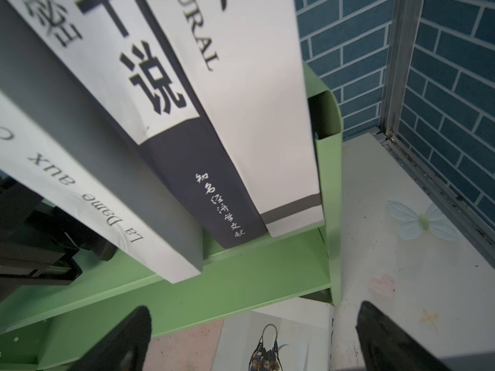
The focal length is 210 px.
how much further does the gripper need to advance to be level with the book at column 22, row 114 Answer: 1.1 cm.
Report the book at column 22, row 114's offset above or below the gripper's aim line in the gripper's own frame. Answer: Up 7.8 cm.
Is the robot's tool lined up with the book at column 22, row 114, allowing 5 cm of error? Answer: No.
